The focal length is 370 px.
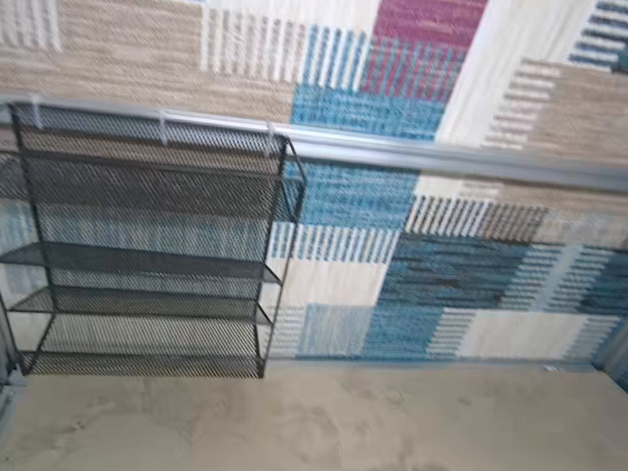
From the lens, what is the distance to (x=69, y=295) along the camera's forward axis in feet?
1.712

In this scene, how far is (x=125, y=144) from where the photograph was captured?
0.443m

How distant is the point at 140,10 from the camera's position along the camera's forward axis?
402 millimetres

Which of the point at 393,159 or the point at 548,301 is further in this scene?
the point at 548,301

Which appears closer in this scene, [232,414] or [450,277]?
[232,414]

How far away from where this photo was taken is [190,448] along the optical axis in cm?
49.0

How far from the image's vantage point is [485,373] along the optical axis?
0.765 metres

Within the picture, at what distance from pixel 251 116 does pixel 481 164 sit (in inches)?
13.34

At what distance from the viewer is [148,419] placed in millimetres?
506

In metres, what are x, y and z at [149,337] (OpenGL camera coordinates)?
(-0.279, -0.161, -0.587)

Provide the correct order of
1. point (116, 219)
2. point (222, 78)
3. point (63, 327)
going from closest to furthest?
point (222, 78), point (116, 219), point (63, 327)

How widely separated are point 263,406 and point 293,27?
0.503 meters

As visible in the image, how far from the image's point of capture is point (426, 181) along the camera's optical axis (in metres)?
0.606

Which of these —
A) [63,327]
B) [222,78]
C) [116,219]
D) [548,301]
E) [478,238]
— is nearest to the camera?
[222,78]

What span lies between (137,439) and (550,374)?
78.8 cm

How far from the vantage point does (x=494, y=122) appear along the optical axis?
0.577m

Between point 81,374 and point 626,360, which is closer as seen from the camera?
point 81,374

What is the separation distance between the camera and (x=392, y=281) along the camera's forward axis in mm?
683

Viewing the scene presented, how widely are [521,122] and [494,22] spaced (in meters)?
0.141

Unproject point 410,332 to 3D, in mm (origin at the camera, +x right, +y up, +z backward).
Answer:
(181, -177, -749)

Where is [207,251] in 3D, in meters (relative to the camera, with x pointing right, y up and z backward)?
(-0.170, -0.023, -0.563)

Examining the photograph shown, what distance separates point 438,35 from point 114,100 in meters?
0.406

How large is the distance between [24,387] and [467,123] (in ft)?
2.446
